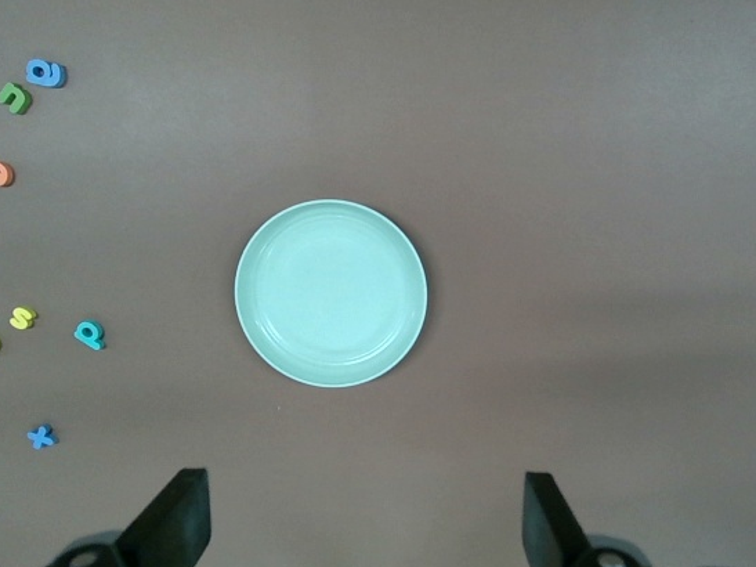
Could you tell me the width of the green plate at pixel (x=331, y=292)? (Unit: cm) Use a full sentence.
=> The real width of the green plate at pixel (x=331, y=292) is roughly 20.2 cm.
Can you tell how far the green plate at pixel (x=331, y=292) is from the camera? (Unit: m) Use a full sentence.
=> Looking through the camera, the green plate at pixel (x=331, y=292) is about 0.574 m away.
